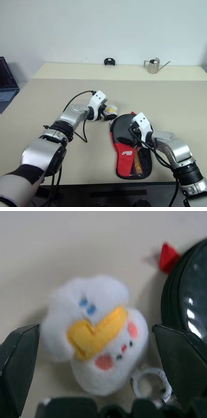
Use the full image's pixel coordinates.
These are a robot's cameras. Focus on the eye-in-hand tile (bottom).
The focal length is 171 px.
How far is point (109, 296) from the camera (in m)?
0.100
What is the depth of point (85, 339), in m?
0.094
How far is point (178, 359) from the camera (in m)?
0.078
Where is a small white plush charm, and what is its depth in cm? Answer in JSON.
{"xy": [94, 336], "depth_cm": 9.4}
